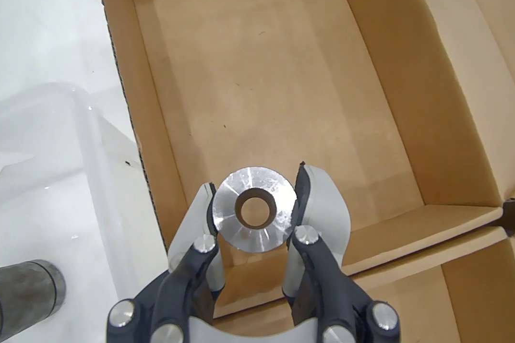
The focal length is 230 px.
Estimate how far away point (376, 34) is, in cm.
19.6
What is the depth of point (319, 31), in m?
0.213
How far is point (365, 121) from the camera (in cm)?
20.6
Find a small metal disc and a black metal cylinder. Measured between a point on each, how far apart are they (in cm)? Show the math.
Small metal disc: pixel (265, 183), depth ~ 11.2 cm
Black metal cylinder: pixel (14, 300), depth ~ 14.3 cm
Offset in the image plane ~ 18.4 cm
Depth offset = 14.3 - 11.2 = 3.1 cm
Total distance = sqrt(offset in the image plane**2 + depth offset**2) = sqrt(18.4**2 + 3.1**2) = 18.7 cm
